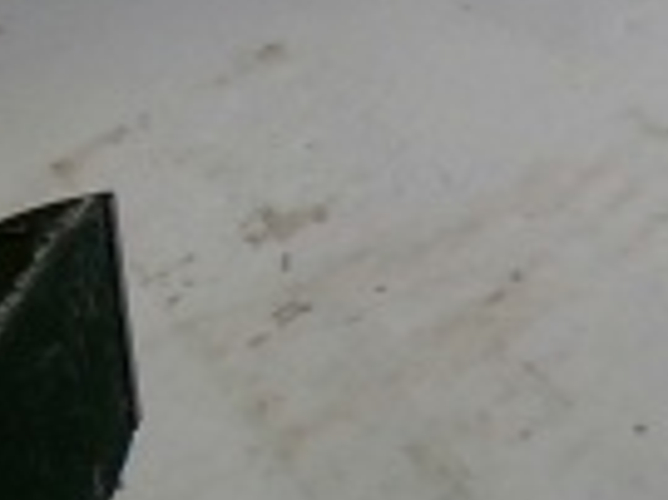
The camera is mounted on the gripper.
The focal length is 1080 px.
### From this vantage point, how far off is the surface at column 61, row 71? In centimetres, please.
about 34.3 cm

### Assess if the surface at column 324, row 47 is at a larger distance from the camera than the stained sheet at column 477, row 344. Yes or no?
yes

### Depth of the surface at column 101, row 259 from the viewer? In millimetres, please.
about 114 mm

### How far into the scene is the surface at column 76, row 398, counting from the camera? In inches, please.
about 4.0 in

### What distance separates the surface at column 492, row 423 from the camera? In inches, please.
about 8.1 in

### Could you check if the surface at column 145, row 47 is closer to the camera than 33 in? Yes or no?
yes

